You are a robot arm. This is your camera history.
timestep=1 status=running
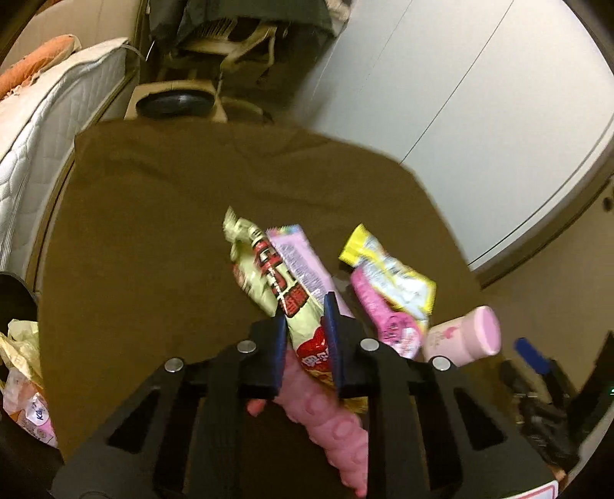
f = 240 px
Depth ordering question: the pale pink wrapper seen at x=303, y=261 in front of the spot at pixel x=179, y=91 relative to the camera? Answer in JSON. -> {"value": true}
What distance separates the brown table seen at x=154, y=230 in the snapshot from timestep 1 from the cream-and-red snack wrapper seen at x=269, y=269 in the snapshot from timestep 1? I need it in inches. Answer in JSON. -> {"value_in": 3.6}
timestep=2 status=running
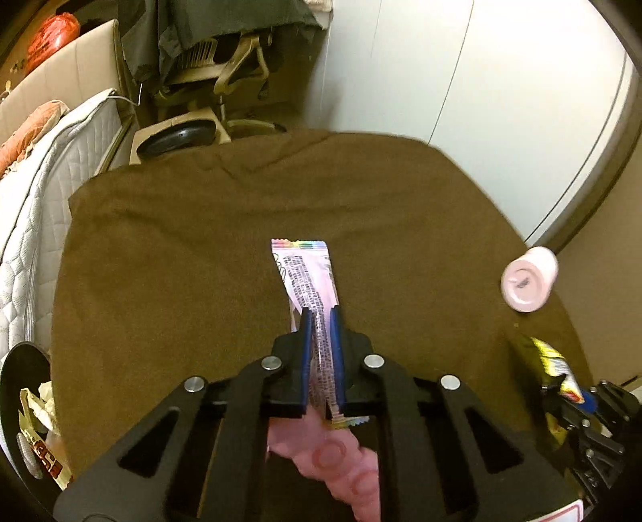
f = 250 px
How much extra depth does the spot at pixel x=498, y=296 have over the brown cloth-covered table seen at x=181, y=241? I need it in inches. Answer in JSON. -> {"value_in": 1.0}
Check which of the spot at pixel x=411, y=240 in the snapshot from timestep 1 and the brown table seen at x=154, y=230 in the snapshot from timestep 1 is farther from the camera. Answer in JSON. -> {"value": "spot at pixel x=411, y=240 in the snapshot from timestep 1"}
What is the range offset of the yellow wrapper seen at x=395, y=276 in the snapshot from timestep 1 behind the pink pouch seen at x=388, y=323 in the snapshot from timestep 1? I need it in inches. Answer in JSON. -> {"value_in": 1.1}
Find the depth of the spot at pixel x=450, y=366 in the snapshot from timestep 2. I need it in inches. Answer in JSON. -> {"value_in": 5.6}
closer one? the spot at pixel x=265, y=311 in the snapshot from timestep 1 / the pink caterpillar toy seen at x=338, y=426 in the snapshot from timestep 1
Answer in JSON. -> {"value": "pink caterpillar toy seen at x=338, y=426 in the snapshot from timestep 1"}
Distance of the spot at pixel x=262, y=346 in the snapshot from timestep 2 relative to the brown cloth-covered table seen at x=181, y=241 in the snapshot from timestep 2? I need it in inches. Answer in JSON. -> {"value_in": 3.9}
